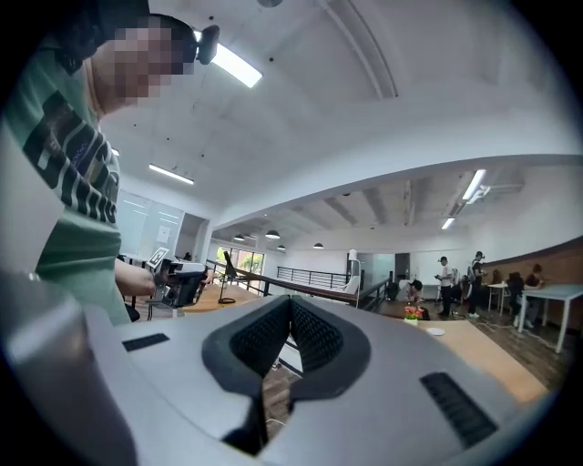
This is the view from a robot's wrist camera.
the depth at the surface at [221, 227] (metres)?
approximately 4.187 metres
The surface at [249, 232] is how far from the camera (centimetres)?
approximately 749.2 centimetres
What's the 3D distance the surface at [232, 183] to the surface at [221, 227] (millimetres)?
approximately 1512 millimetres
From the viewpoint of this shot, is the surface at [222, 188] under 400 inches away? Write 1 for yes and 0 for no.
1
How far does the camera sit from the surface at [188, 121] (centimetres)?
approximately 210.2 centimetres
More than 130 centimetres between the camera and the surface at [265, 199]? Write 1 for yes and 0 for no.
1
